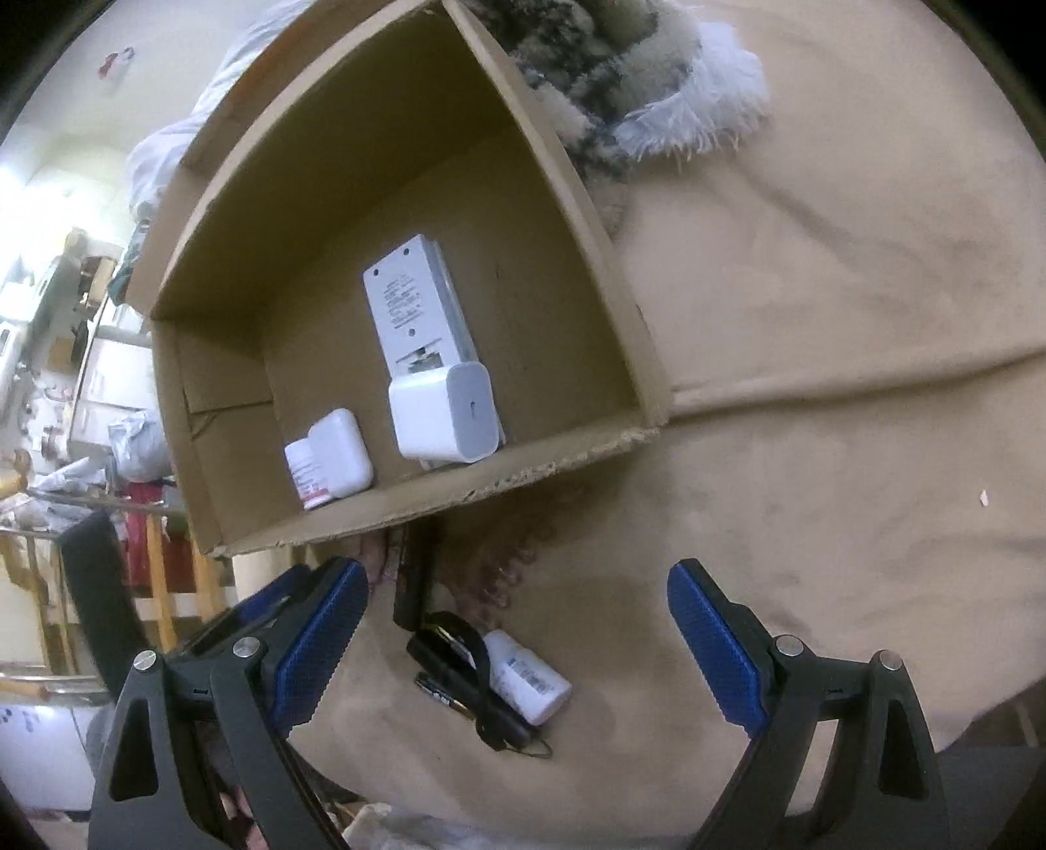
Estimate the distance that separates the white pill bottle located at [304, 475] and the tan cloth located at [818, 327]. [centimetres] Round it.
31 centimetres

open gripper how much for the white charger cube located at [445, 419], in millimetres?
49 millimetres

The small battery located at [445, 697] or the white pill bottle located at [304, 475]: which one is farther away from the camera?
the white pill bottle

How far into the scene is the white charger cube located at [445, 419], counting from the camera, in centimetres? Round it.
17 centimetres

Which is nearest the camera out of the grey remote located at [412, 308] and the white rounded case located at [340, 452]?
the grey remote

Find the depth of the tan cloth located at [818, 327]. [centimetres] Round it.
13 centimetres

